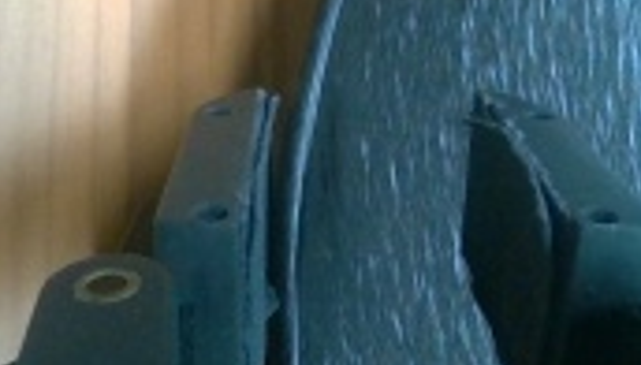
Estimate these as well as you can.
Prompt: What distance is the spot at pixel (590, 54) from the camera at? Tell me briefly.
Response: Somewhere near 20.3 cm.

Prompt: depth of the spot at pixel (553, 240)
Tell me briefly.
Response: 7.5 cm from the camera.

Prompt: What's the z-distance of the spot at pixel (415, 310) from the camera? Tell me briefly.
Response: Approximately 13.0 cm.

Prompt: Find the distance between the spot at pixel (95, 273) and the camera. Tell me briefly.
Response: Close to 7.0 cm.

Prompt: What's the 3D distance the spot at pixel (95, 273) to the spot at pixel (549, 147)? Answer in a sentence.
Response: The distance is about 4.7 cm.

